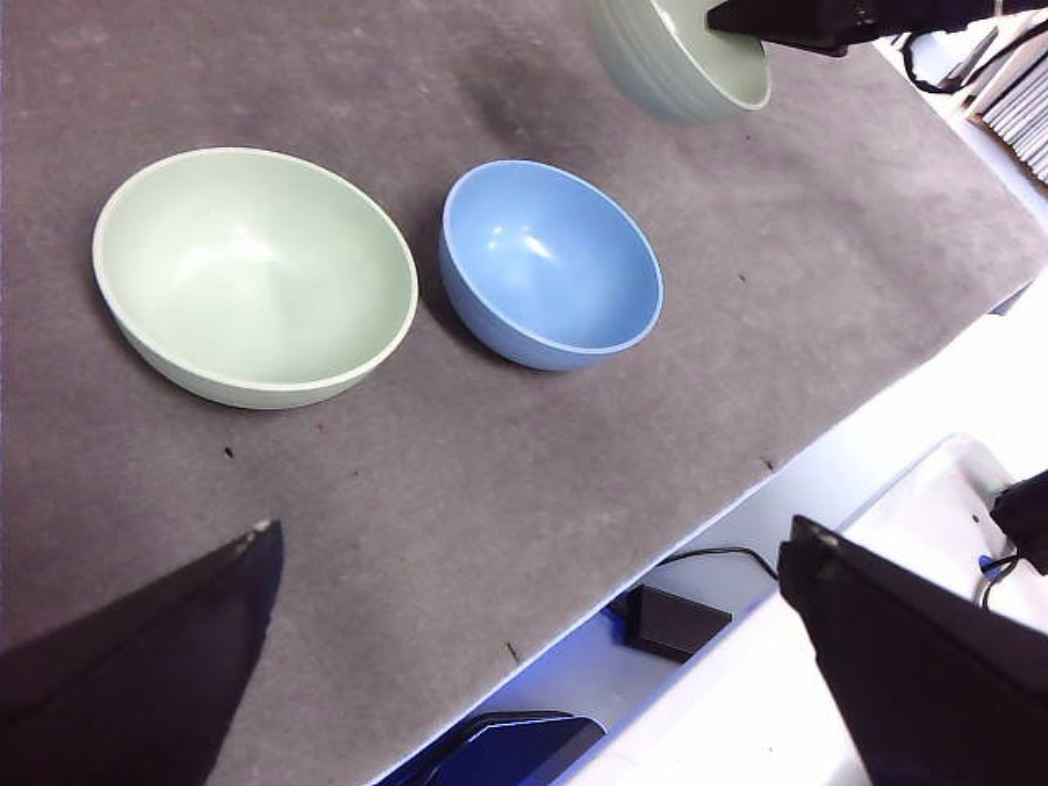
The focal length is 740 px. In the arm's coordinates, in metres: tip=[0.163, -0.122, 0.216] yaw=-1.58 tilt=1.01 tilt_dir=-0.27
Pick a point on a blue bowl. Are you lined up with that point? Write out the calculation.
Blue bowl: pixel (551, 274)
Spot straight below the gripper: (334, 747)
Offset right in the image ≈ 0.095 m
Offset up in the image ≈ 0.284 m
Image right, in the arm's axes = (cos(yaw), sin(yaw)) = (cos(-1.58), sin(-1.58)) = (-0.009, -1.000)
Image up, in the arm's axes = (-sin(yaw), cos(yaw)) = (1.000, -0.009)
Move = offset right × image right + offset up × image up = 0.095 × (-0.009, -1.000) + 0.284 × (1.000, -0.009) = (0.283, -0.098) m
Goal = tip + move = (0.163, -0.122) + (0.283, -0.098) = (0.446, -0.220) m
Distance to move = √(0.283² + (-0.098)²) = 0.299 m
Lined up (within 0.02 m)? 0.299 ≥ 0.02, so no
